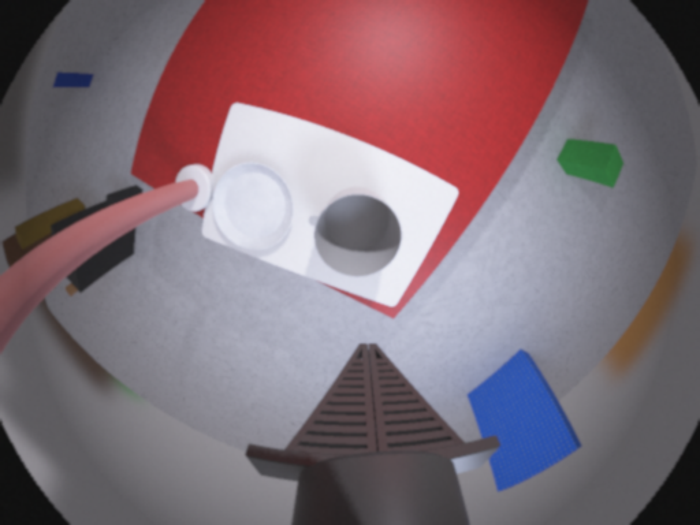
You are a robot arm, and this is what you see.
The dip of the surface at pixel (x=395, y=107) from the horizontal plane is 0°.
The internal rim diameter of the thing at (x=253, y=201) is 0.157 metres.
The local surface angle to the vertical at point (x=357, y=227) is 90°.
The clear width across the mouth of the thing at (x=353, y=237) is 0.120 metres.
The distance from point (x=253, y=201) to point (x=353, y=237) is 0.192 metres.
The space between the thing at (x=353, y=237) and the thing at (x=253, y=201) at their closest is 0.050 metres.
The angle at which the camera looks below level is 64°.
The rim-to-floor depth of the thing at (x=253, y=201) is 0.014 metres.
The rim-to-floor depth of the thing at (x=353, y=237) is 0.090 metres.
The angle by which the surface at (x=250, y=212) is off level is 0°.
